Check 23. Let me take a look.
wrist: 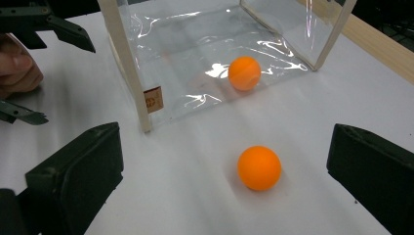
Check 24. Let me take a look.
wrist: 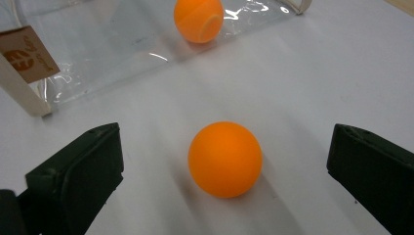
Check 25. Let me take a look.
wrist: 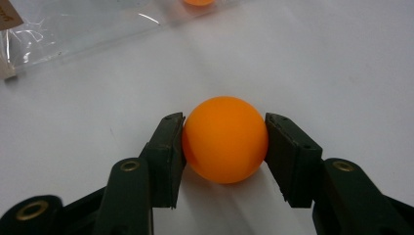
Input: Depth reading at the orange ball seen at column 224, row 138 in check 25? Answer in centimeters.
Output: around 7.2 centimeters
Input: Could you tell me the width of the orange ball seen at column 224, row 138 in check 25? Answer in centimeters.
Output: around 3.3 centimeters
